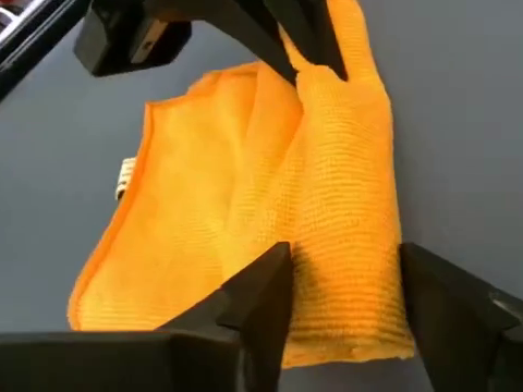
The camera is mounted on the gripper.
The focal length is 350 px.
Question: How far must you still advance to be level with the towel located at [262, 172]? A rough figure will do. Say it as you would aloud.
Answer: forty millimetres

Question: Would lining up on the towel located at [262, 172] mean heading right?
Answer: nope

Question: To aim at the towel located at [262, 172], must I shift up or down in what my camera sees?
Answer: up

